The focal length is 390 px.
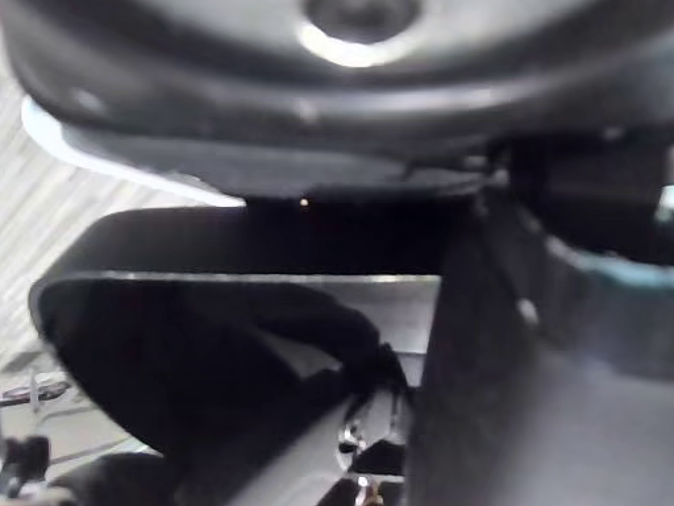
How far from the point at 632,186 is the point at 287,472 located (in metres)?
0.11

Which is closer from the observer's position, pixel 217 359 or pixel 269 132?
pixel 269 132

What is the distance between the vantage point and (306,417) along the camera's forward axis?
128mm

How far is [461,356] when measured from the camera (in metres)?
0.06

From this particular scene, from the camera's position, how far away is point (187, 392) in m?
0.14

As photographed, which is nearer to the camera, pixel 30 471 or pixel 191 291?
pixel 30 471

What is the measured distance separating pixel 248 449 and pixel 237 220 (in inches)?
2.70

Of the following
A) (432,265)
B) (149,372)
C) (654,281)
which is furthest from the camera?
(149,372)

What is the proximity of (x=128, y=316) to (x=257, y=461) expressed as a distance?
0.06 m

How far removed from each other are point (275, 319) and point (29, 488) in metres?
0.08

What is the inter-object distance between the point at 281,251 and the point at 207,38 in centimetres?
5.0

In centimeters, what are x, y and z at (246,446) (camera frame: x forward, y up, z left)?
(11.7, -5.8, 2.7)

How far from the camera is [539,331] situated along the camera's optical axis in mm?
45

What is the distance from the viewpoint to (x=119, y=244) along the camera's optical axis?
0.10 m

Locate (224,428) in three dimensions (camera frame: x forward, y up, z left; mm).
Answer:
(128, -57, 36)

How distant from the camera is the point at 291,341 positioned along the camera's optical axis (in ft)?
0.48

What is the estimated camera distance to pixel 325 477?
126 mm

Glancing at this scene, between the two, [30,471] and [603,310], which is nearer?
[603,310]

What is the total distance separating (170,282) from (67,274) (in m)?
0.04

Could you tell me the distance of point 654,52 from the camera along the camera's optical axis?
4.3 centimetres

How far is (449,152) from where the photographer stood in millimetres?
53

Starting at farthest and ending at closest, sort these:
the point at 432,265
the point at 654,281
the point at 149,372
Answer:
the point at 149,372
the point at 432,265
the point at 654,281

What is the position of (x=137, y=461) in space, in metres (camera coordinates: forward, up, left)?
(0.109, -0.057, 0.054)
